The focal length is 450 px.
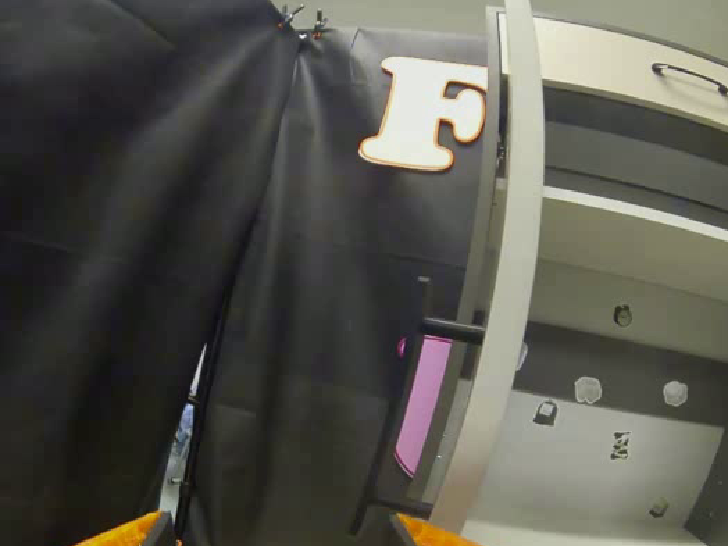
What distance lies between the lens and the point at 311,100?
3.036 feet

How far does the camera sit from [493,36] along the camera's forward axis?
50.3 centimetres

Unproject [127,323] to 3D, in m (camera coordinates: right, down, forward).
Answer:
(-0.318, 0.071, 0.535)

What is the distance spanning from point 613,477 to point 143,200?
85.1cm

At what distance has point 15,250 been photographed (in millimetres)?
378

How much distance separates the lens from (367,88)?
0.914 metres

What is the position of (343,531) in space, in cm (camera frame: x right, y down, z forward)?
(-1.8, 52.9, 68.3)

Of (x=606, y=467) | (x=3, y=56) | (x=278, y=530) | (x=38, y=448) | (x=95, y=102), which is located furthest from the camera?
(x=278, y=530)

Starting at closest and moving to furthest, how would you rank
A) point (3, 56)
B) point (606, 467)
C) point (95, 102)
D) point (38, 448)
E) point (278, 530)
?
point (3, 56)
point (38, 448)
point (95, 102)
point (606, 467)
point (278, 530)

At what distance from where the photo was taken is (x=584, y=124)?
1.797ft

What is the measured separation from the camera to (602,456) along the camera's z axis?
0.577m

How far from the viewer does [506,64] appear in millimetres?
482

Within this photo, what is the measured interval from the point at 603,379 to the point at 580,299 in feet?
0.488

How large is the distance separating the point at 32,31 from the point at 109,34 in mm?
124

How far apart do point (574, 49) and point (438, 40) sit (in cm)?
54.5

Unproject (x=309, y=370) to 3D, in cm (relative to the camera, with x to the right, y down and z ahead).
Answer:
(-9.5, 19.6, 76.7)

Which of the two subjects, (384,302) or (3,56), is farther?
(384,302)

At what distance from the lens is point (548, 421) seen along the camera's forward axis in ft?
2.022

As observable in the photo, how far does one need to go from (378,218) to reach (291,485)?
0.581 metres

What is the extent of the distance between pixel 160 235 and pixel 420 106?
1.928 ft

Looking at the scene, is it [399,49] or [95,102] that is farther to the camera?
[399,49]

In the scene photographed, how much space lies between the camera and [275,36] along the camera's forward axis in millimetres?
899

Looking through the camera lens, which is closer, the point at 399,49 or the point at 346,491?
the point at 346,491
